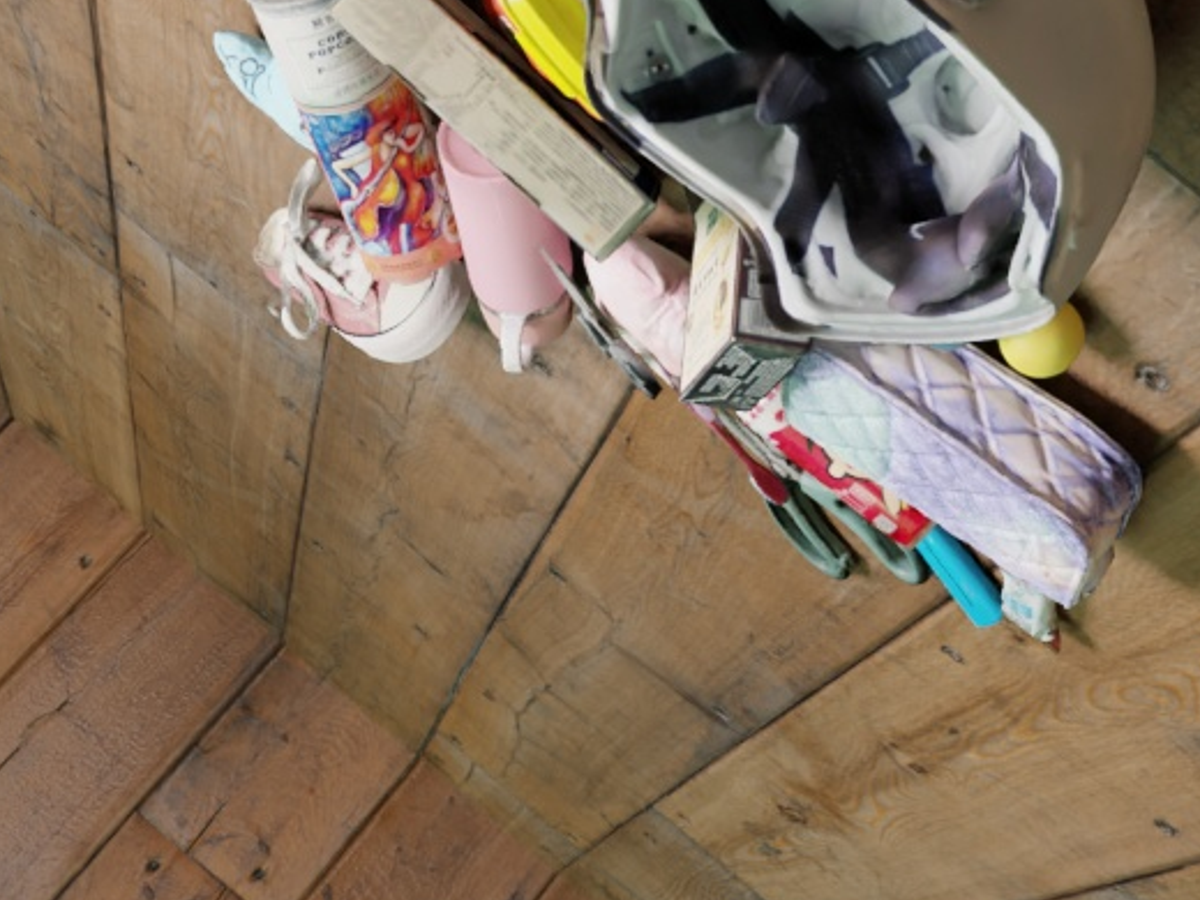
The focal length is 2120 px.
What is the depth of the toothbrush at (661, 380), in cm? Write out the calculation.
Edge pixels: (575, 302), (789, 505)
True size across the line of sight ≈ 18.8 cm
Size in the image = √((789 - 575)² + (505 - 302)²) = 295 px
Distance from the camera = focal length × true size / size in the image = 2120 × 18.8 / 295 = 135.1 cm
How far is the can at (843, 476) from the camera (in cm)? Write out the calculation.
Edge pixels: (756, 403), (917, 544)
True size across the line of sight ≈ 12.3 cm
Size in the image = √((917 - 756)² + (544 - 403)²) = 214 px
Distance from the camera = focal length × true size / size in the image = 2120 × 12.3 / 214 = 121.9 cm
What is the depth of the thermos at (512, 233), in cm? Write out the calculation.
Edge pixels: (449, 123), (516, 372)
True size across the line of sight ≈ 15.6 cm
Size in the image = √((516 - 449)² + (372 - 123)²) = 258 px
Distance from the camera = focal length × true size / size in the image = 2120 × 15.6 / 258 = 128.2 cm
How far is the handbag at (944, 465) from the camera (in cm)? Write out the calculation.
Edge pixels: (813, 350), (1110, 558)
True size across the line of sight ≈ 18.9 cm
Size in the image = √((1110 - 813)² + (558 - 350)²) = 363 px
Distance from the camera = focal length × true size / size in the image = 2120 × 18.9 / 363 = 110.4 cm
